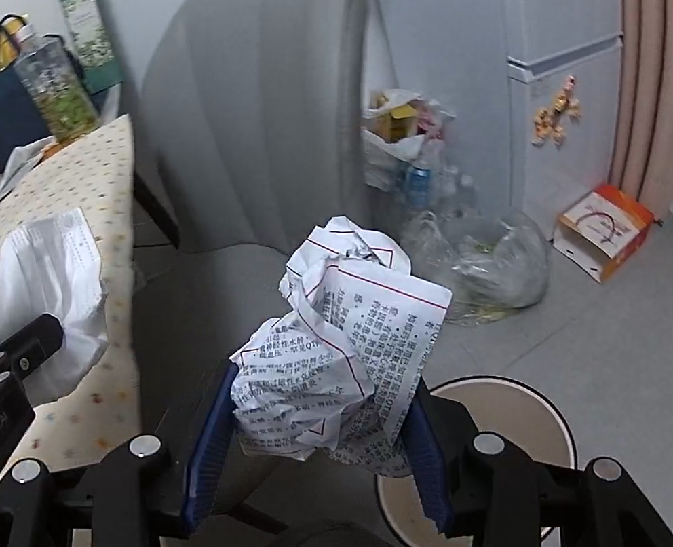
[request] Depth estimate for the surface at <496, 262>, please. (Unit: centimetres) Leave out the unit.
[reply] 88.9
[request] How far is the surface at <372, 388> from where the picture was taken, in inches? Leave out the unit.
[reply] 3.9
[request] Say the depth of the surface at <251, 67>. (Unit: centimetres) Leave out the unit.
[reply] 54.1
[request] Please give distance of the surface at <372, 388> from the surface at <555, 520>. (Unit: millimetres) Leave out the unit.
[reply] 54
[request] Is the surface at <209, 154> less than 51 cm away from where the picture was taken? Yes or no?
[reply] No.
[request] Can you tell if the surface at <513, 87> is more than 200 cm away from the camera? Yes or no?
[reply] No.
